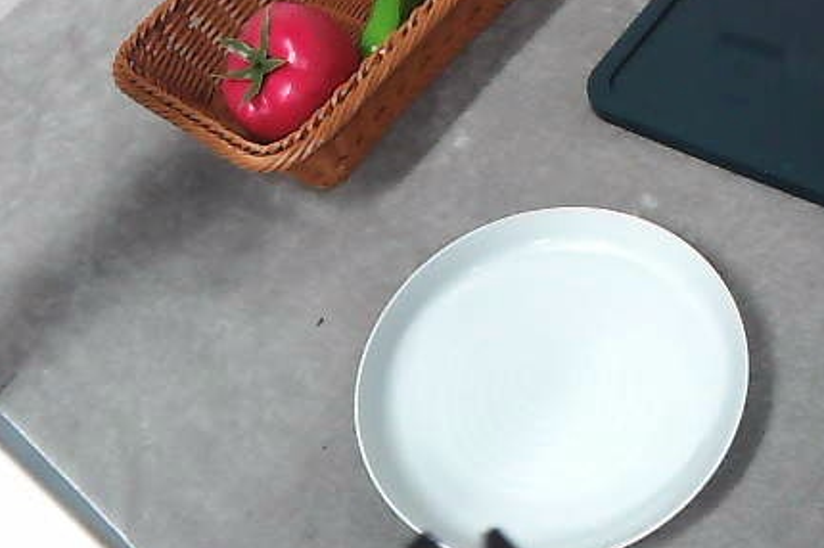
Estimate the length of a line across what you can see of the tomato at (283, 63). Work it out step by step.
True size: about 8.2 cm
Endpoints: (231, 116), (332, 15)
Size in the image = sqrt((332 - 231)^2 + (116 - 15)^2) = 143 px
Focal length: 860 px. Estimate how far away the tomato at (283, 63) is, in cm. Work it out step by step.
Distance = focal length * true size / size in the image = 860 * 8.2 / 143 = 49.3 cm
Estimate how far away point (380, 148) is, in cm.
52.4
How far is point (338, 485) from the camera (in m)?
0.424
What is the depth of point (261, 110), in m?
0.493
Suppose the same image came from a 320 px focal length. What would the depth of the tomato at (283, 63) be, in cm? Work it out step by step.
Distance = focal length * true size / size in the image = 320 * 8.2 / 143 = 18.3 cm
